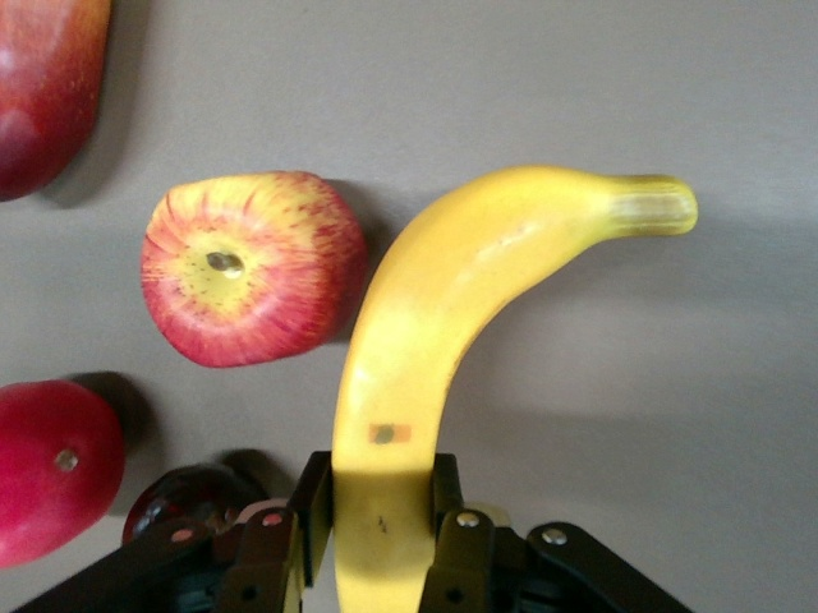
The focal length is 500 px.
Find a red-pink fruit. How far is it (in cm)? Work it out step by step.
Location: (60, 433)
Endpoints: (62, 381), (62, 545)
Span in the image = 545 - 381 = 164 px
True span ≈ 6.8 cm
Depth = focal length * true span / span in the image = 500 * 6.8 / 164 = 20.7 cm
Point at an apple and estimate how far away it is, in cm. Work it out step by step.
Location: (253, 258)
Endpoints: (142, 282), (366, 254)
Span in the image = sqrt((366 - 142)^2 + (282 - 254)^2) = 226 px
True span ≈ 7.4 cm
Depth = focal length * true span / span in the image = 500 * 7.4 / 226 = 16.4 cm
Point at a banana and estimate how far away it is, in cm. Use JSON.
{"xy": [483, 243], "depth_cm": 13.5}
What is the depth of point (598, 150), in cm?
18.2
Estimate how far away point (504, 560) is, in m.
0.11
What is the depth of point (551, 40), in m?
0.18
